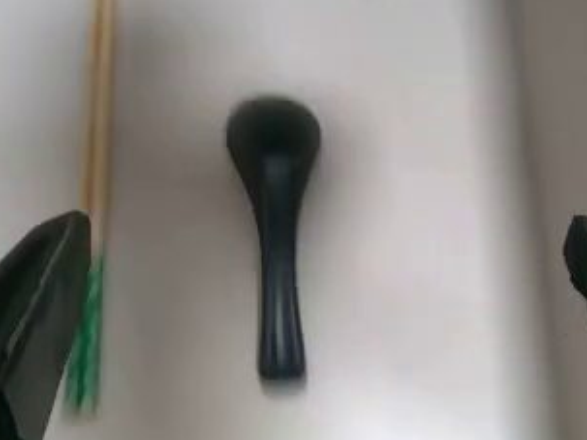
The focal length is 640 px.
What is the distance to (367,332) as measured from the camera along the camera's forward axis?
294 millimetres

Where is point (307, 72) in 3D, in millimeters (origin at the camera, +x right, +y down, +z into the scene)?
(7, -76, 332)

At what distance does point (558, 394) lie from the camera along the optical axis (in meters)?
0.289

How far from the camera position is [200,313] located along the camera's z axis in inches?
11.53

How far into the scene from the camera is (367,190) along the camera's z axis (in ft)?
1.036

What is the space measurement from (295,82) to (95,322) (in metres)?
0.155

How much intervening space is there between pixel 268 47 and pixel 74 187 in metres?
0.122

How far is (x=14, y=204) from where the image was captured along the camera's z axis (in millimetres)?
301

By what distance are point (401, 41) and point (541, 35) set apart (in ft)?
0.230

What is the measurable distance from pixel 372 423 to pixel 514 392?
0.068 meters

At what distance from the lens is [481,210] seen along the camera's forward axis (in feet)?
1.038

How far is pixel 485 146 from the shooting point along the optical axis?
0.327 metres

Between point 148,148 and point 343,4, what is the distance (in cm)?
13.1

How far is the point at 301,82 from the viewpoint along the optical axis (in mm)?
330

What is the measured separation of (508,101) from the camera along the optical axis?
335 mm

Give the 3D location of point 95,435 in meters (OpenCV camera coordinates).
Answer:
(-0.087, 0.094, 0.274)

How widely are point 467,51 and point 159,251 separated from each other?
192 millimetres

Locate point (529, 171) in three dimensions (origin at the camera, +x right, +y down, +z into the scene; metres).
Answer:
(0.119, -0.024, 0.321)
